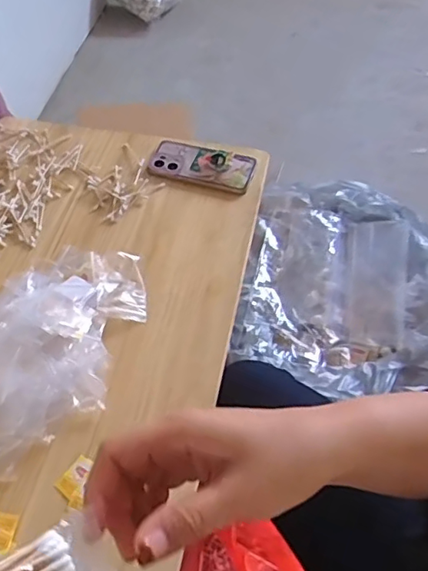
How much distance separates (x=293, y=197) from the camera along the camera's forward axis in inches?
53.02

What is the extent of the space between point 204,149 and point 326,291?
19.73 inches

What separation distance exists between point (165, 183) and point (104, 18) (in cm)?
159.5

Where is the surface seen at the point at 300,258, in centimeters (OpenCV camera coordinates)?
(18.4, -6.2, 125.5)

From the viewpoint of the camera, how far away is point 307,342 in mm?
1166

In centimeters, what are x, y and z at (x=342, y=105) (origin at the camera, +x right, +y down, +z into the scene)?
(38.7, -56.1, 176.0)

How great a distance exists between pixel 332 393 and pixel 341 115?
98.6 cm

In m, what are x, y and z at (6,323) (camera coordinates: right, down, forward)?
(-0.253, 0.045, 0.645)

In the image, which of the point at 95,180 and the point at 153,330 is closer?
the point at 153,330

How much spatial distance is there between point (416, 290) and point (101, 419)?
844 mm

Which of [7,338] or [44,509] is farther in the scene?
[7,338]

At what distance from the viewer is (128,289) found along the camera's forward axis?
0.716 metres

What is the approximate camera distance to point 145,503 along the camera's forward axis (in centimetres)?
33.5

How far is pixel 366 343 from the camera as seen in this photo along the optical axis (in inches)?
47.44

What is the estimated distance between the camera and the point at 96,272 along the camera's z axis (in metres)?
0.739

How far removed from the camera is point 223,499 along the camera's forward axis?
0.933 feet

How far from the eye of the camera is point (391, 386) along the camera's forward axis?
1108 mm

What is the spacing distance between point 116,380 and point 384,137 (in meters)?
1.343

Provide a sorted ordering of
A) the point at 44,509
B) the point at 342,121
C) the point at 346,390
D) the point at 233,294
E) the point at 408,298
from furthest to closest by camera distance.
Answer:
the point at 342,121 → the point at 408,298 → the point at 346,390 → the point at 233,294 → the point at 44,509

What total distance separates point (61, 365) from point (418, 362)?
755 millimetres

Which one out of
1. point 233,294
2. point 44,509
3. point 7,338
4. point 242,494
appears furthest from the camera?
point 233,294

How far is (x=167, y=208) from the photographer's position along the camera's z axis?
0.817 m

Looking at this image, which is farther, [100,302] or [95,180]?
[95,180]
